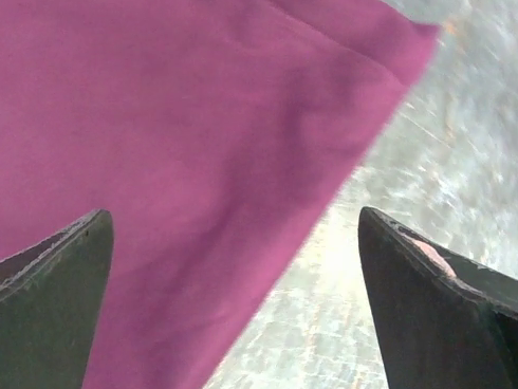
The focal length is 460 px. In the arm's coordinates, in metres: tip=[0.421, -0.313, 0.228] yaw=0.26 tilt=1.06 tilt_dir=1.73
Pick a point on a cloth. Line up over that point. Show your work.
Cloth: pixel (115, 59)
Where the gripper would land: (194, 229)
Gap right in the image: about -0.054 m
Gap up in the image: about 0.112 m
Image right, in the arm's axes = (cos(yaw), sin(yaw)) = (cos(0.26), sin(0.26)) = (0.966, 0.257)
Image up, in the arm's axes = (-sin(yaw), cos(yaw)) = (-0.257, 0.966)
Move = gap right * image right + gap up * image up = -0.054 * (0.966, 0.257) + 0.112 * (-0.257, 0.966) = (-0.081, 0.094) m
Goal = tip + move = (0.421, -0.313) + (-0.081, 0.094) = (0.340, -0.219) m
Distance to move = sqrt((-0.081)^2 + 0.094^2) = 0.124 m
Lined up already (within 0.02 m)? 0.124 >= 0.02, so no
